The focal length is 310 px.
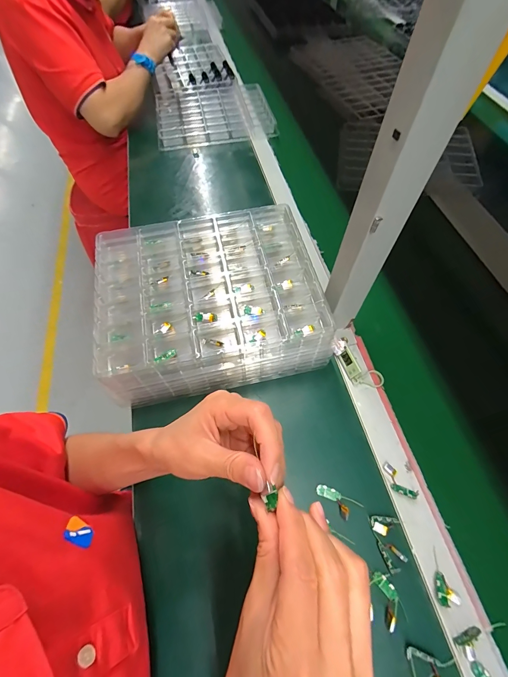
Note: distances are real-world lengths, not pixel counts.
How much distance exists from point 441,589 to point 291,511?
269 millimetres

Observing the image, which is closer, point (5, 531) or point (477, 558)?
point (5, 531)

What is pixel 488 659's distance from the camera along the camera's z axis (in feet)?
0.96

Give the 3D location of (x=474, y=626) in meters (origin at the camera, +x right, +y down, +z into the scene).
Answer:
(0.218, 0.285, 0.302)

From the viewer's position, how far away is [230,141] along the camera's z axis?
74.2 centimetres

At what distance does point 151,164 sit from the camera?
2.373 ft

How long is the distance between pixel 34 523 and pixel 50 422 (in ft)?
0.46

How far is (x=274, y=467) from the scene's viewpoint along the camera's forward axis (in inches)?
7.55

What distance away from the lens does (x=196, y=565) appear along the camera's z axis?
1.097ft

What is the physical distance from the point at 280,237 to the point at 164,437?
350 mm

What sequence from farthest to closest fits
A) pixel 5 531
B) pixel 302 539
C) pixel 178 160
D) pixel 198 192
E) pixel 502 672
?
pixel 178 160 > pixel 198 192 > pixel 502 672 > pixel 5 531 > pixel 302 539

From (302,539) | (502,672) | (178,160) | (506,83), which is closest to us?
(302,539)

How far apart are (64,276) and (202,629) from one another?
1.47 metres

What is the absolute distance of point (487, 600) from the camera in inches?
30.26

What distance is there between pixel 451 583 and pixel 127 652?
0.32 meters

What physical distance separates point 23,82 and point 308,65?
82.9cm

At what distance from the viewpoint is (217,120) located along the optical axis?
0.76 m

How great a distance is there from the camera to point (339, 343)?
0.45 m

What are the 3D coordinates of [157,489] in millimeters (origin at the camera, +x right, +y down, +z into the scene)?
(-118, 185, 373)

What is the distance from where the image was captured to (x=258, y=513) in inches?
7.36

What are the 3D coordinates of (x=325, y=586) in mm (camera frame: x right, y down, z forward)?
(37, 127, 157)

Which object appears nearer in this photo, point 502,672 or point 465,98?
point 465,98
